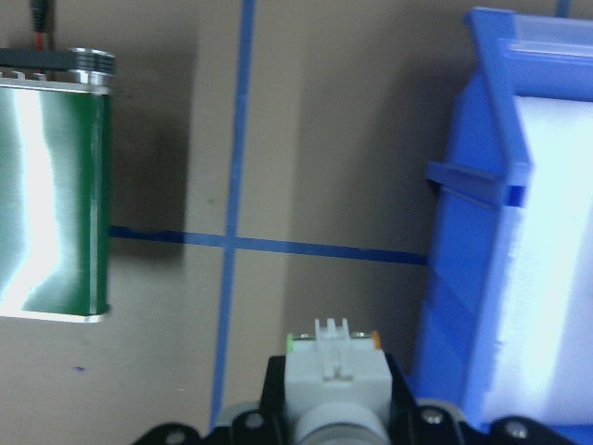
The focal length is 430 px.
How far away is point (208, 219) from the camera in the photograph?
35.8 centimetres

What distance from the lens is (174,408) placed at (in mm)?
396

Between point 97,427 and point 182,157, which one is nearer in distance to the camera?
point 182,157

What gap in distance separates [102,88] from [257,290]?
7.74 inches

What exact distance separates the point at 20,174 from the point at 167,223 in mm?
111

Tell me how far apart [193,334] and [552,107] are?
0.353 m

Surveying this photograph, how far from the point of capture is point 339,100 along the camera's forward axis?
1.113 ft

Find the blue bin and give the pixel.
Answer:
[519,232]

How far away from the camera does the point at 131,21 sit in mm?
325

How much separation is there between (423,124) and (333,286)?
154 mm

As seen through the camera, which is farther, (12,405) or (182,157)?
(12,405)

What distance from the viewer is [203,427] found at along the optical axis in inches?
15.76

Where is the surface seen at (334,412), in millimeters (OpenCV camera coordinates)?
(11, 60, 135)

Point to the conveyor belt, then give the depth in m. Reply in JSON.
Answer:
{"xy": [51, 199], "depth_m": 0.285}

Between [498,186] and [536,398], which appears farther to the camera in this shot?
[536,398]

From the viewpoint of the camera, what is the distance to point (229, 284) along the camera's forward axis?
37.1 cm

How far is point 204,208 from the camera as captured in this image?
35.6 centimetres

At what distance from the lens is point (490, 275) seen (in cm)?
23.3

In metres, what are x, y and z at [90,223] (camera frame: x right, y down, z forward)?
(-0.142, 0.001, 0.289)
